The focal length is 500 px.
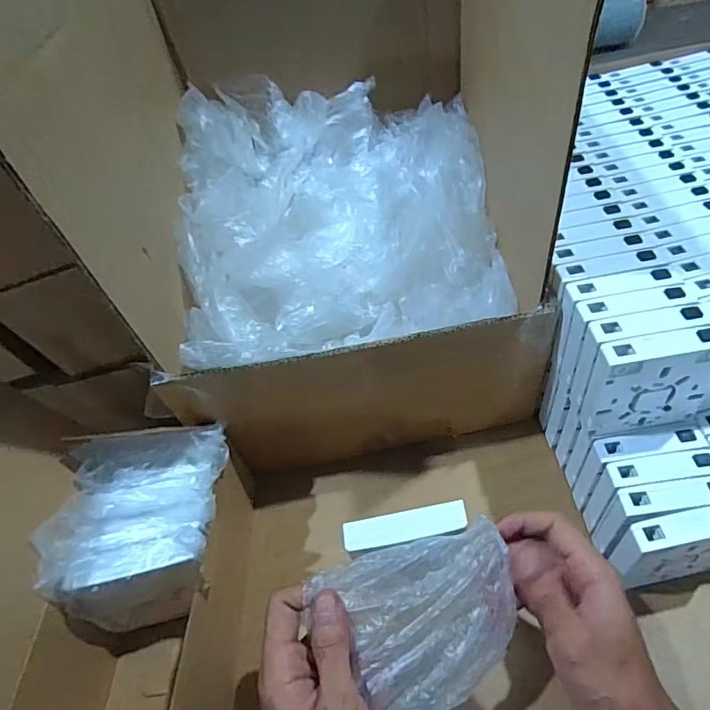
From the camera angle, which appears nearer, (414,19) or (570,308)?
(570,308)

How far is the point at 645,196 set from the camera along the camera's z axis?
0.41 metres

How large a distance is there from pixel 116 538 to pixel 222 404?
0.11 m

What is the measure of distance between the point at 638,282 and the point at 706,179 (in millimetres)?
169

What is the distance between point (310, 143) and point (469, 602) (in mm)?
426

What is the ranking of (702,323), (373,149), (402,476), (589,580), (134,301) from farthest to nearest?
1. (373,149)
2. (402,476)
3. (134,301)
4. (702,323)
5. (589,580)

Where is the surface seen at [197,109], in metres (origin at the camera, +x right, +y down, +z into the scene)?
(-0.132, -0.215, 0.473)

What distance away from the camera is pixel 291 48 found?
50.9 centimetres

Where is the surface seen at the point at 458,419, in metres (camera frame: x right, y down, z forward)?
(0.102, 0.062, 0.460)

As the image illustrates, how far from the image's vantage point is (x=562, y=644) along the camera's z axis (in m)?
0.25

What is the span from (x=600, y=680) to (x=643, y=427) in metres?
0.19

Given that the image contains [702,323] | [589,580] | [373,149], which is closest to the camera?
[589,580]

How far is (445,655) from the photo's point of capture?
11.16 inches

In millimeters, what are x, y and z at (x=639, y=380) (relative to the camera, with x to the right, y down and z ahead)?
(197, 18, 315)

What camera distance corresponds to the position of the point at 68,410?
48.4cm

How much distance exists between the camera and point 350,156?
20.98 inches

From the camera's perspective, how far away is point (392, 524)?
34.5 cm

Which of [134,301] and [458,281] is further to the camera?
[458,281]

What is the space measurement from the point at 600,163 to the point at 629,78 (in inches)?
7.47

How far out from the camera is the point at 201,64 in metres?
0.50

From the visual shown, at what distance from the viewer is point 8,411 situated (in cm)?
37.0

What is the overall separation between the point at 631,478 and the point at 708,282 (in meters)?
0.16
